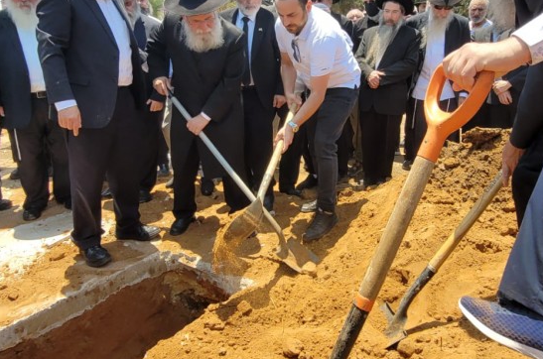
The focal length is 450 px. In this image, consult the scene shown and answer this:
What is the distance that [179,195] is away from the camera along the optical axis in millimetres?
4288

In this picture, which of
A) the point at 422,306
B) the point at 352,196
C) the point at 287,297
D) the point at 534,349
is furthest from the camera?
the point at 352,196

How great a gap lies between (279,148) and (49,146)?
274 cm

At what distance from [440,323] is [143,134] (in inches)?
107

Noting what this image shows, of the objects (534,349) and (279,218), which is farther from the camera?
(279,218)

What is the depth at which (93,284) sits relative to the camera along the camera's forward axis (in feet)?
11.3

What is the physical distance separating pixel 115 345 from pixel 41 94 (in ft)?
8.86

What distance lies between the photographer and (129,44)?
11.9ft

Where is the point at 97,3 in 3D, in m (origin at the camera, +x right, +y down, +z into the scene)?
(-1.30, -1.32, 3.30)

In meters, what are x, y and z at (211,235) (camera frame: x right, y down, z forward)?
(-0.55, 0.51, 4.19)

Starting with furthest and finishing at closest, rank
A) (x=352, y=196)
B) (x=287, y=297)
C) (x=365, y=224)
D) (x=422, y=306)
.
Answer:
(x=352, y=196), (x=365, y=224), (x=287, y=297), (x=422, y=306)

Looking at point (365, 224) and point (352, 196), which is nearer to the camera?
point (365, 224)

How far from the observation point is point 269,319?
3.04 metres

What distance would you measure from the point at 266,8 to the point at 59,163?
9.41 ft

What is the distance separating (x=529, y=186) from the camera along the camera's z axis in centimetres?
208

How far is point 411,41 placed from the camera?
5.20 meters

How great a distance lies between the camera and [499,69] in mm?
1497

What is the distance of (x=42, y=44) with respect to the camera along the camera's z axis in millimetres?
3132

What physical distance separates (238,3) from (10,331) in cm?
387

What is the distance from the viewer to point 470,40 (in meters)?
5.35

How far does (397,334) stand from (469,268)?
78 cm

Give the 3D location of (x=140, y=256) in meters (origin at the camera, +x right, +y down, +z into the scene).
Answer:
(-1.09, 0.63, 3.81)

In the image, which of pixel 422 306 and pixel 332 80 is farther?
pixel 332 80
